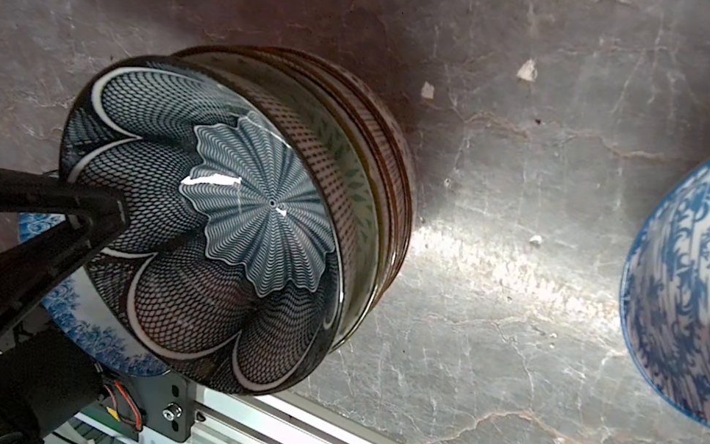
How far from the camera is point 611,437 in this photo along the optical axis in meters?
0.254

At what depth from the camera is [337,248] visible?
16.2 centimetres

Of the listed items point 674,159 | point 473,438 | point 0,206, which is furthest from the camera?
point 473,438

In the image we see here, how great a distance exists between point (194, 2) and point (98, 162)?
118mm

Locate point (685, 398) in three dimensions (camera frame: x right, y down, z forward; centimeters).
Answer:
(13.6, 6.7, 17.9)

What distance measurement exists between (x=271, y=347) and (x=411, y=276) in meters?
0.100

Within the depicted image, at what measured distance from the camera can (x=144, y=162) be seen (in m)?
0.213

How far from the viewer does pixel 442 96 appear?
0.795 ft

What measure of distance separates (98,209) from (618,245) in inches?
8.75

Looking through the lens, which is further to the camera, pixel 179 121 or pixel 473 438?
pixel 473 438

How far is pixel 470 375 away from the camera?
28.2 cm

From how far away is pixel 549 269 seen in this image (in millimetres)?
242

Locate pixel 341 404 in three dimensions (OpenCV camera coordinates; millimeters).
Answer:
(-8, 117, 334)

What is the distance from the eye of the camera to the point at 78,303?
337 millimetres

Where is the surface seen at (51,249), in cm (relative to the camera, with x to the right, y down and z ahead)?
(-10.7, 1.1, 20.0)

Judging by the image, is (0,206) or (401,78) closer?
(0,206)

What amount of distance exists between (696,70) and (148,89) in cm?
21.0

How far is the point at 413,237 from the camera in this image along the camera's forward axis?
0.890ft

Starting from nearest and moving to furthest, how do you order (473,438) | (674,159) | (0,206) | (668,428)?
(0,206) → (674,159) → (668,428) → (473,438)

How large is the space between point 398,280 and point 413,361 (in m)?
0.051

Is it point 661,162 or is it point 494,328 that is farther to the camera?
point 494,328

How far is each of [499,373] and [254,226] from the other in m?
0.157

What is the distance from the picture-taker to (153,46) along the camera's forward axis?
0.307 m
